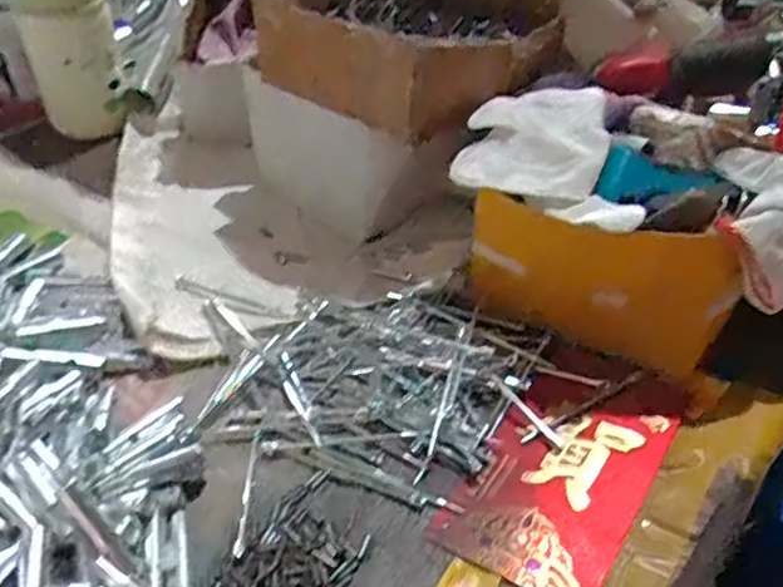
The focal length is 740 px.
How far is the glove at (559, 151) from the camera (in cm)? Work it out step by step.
Edges: (450, 165), (644, 216)
Real size ≈ 11.5 cm
Size in pixels = √((644 − 450)² + (216 − 165)²) = 201 px
Depth = focal length × real size / size in pixels = 740 × 11.5 / 201 = 42.3 cm
